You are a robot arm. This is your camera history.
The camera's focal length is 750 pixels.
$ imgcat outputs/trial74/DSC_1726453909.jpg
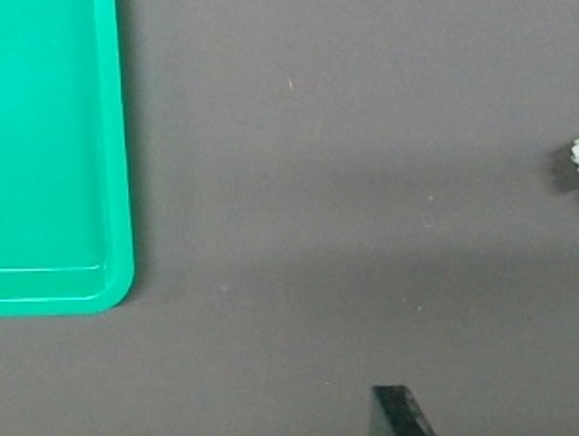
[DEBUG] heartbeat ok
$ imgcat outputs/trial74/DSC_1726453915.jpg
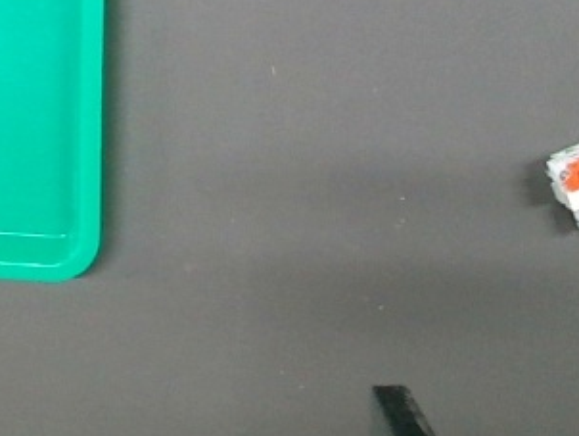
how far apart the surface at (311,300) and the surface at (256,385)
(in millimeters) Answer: about 83 mm
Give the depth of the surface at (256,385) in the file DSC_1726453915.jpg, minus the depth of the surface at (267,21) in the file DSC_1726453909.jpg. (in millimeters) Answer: 86 mm
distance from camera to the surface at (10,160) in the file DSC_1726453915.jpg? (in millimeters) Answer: about 524 mm
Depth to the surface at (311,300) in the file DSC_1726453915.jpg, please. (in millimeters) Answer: about 576 mm
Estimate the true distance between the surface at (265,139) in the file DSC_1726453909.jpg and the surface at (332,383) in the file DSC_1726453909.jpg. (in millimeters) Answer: about 201 mm
